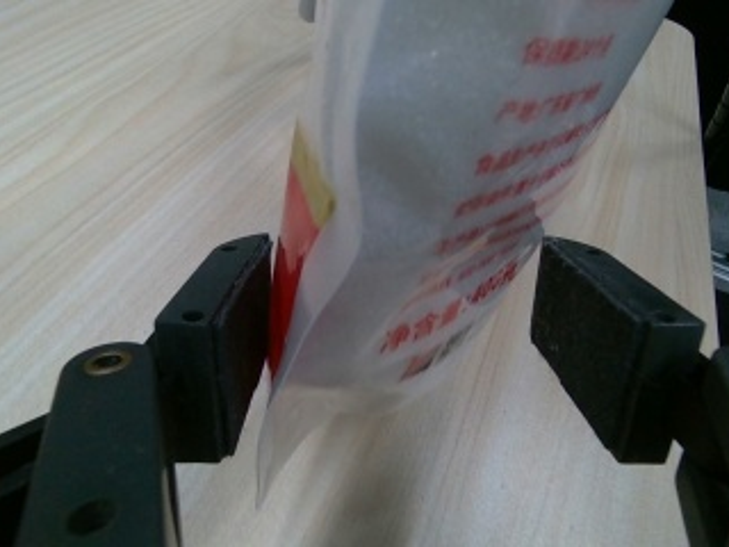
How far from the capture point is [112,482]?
51 mm

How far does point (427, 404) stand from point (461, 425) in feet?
0.04

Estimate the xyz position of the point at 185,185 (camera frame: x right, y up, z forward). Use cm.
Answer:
(-7.0, 3.4, 19.4)

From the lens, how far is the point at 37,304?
151 millimetres

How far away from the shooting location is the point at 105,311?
0.501 feet

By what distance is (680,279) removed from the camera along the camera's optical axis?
0.658ft

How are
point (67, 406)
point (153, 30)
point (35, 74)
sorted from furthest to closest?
point (153, 30) → point (35, 74) → point (67, 406)

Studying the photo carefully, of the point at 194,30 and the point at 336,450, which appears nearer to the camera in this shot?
the point at 336,450

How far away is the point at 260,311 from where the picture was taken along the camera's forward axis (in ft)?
0.32

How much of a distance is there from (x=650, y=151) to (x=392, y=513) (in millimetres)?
238

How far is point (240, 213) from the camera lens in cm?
18.8

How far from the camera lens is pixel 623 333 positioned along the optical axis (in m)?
0.07

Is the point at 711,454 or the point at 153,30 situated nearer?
the point at 711,454

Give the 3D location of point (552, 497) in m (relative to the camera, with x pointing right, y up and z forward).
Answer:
(0.052, -0.062, 0.135)

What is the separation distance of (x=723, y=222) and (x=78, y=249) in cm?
158.4

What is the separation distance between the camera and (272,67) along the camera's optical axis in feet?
0.86

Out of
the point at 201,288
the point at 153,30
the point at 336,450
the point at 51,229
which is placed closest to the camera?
the point at 201,288

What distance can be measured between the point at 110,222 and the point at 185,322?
0.12 m

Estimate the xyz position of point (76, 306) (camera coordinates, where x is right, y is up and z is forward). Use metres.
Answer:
(-0.088, -0.010, 0.152)

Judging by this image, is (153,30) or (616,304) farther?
(153,30)

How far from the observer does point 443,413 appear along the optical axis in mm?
147

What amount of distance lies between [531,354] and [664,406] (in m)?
0.09

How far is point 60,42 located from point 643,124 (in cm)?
31.7
